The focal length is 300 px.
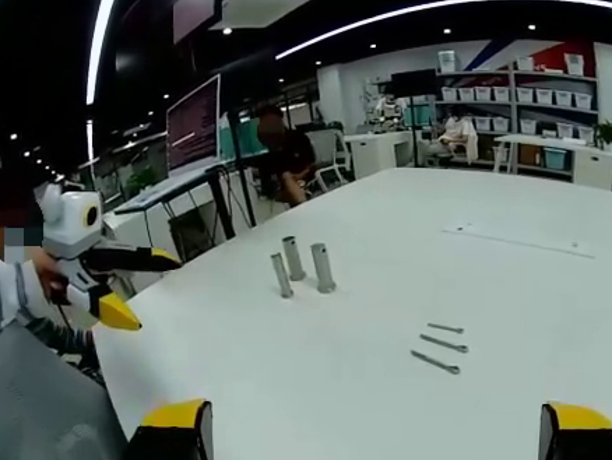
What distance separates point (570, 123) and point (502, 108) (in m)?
1.210

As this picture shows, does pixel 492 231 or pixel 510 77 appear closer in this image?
pixel 492 231

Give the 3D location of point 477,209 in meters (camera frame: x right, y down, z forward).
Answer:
(0.375, -0.058, 0.581)

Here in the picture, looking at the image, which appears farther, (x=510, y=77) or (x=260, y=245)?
(x=510, y=77)

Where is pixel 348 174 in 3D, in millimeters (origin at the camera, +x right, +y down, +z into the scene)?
(528, -724, 3739)

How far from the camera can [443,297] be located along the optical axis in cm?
32.0

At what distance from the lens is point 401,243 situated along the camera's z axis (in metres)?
0.483

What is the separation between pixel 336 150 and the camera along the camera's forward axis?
11.798 feet

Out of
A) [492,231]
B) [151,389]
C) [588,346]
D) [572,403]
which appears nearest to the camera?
[572,403]

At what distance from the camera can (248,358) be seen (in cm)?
29.9

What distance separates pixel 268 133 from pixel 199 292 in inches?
63.92

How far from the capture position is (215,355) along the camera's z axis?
31.4cm

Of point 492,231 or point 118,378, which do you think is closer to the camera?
point 118,378

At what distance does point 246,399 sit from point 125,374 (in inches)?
8.04

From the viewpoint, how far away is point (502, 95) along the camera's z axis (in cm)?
374.6

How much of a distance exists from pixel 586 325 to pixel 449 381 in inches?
7.19

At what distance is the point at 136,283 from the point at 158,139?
4275mm

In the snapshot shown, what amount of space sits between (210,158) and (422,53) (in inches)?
216.85

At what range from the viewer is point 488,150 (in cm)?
427.3

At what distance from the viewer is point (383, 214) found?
25.33 inches

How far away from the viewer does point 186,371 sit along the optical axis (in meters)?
0.297

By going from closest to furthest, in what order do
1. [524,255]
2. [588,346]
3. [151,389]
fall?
[588,346]
[151,389]
[524,255]

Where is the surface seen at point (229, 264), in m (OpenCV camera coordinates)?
(-0.149, 0.063, 0.560)
